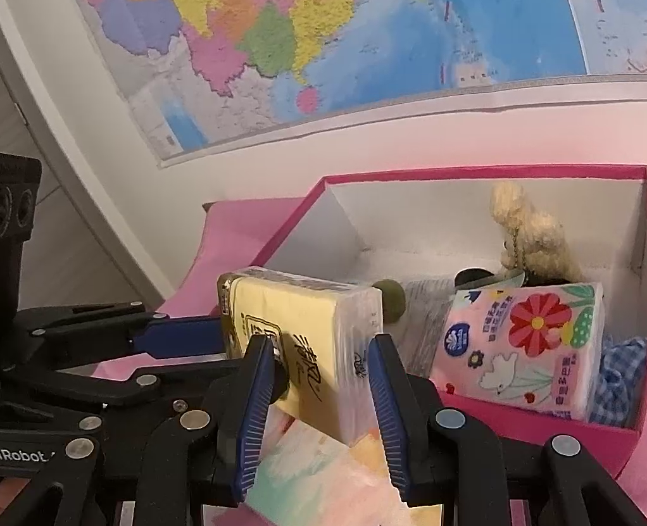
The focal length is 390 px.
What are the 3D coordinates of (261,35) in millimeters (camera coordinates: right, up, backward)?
(-65, 236, -355)

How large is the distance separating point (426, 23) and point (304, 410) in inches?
10.69

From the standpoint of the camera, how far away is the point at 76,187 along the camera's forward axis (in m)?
1.231

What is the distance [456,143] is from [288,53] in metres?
0.189

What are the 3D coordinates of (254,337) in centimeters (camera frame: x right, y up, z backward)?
(-2.1, -2.3, -11.9)

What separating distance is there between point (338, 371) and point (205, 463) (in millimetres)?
57

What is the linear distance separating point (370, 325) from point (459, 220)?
216mm

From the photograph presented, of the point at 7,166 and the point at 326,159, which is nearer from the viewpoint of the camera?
the point at 7,166

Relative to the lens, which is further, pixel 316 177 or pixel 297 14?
pixel 316 177

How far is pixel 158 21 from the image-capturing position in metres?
0.438

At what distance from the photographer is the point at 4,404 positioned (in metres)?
0.084

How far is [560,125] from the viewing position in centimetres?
23.8

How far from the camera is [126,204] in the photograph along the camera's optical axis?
121.4 centimetres

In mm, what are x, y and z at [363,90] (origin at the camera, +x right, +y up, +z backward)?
(37, 157, -333)

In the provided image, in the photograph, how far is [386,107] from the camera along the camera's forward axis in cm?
33.0

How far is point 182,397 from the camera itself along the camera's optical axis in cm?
11.6

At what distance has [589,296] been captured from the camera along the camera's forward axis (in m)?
0.127

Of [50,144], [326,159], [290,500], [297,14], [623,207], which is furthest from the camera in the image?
[50,144]

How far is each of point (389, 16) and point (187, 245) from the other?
87.7cm

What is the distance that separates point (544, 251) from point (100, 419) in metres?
0.228

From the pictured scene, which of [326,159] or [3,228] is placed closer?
[3,228]

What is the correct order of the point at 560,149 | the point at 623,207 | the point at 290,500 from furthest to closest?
1. the point at 560,149
2. the point at 623,207
3. the point at 290,500

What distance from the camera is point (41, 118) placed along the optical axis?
1.099m
